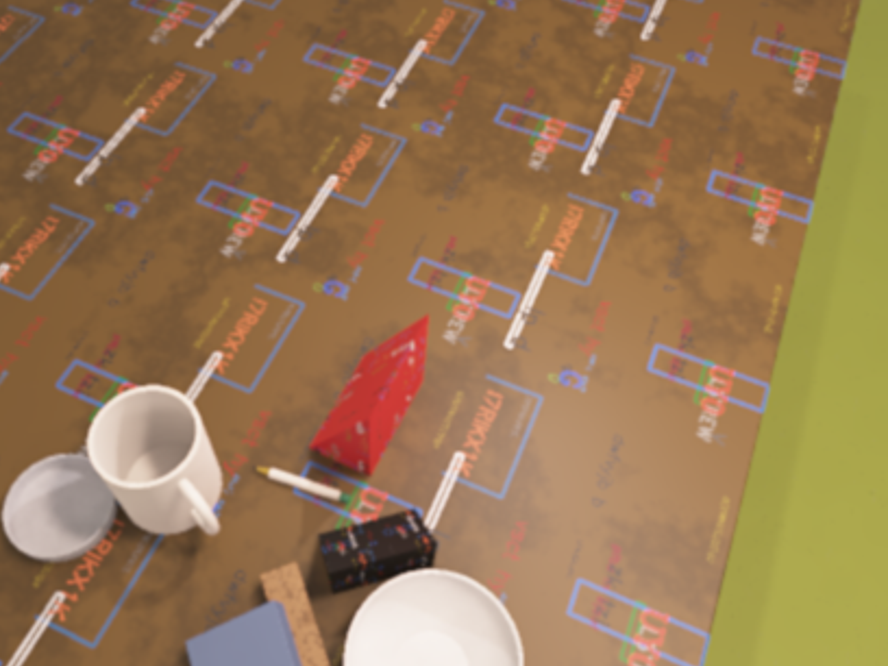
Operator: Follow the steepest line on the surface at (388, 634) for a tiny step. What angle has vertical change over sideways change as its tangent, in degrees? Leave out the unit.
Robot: 39
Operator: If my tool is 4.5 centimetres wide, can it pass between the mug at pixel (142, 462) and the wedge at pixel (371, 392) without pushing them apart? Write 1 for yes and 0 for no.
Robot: 1
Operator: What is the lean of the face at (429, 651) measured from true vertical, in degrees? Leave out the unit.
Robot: 90
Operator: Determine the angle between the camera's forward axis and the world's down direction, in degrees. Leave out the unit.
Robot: 32
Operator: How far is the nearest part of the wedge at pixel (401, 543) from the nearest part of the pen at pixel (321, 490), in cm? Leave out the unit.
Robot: 1.9
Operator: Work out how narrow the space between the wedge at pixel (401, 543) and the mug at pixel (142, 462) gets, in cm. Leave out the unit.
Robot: 8.7
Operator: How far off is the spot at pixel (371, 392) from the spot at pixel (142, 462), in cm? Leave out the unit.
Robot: 22.8
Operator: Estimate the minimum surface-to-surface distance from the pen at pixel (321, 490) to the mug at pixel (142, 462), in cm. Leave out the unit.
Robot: 2.9
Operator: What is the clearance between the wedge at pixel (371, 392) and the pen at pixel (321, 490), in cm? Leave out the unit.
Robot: 2.5
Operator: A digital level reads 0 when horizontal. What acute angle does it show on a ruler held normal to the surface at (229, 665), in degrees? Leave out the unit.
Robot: 73
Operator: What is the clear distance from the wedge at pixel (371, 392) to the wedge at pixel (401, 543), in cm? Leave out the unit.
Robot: 3.9
